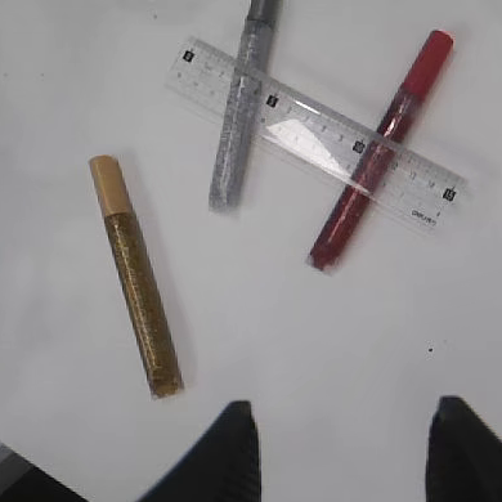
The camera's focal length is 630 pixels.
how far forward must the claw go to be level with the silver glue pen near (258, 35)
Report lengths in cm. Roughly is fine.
25
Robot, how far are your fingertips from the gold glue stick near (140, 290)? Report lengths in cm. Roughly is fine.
23
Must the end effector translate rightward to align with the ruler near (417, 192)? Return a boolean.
True
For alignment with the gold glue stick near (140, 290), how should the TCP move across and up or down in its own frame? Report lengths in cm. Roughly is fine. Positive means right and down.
(-10, 6)
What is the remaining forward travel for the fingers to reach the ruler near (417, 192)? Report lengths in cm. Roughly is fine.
19
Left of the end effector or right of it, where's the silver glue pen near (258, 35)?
left
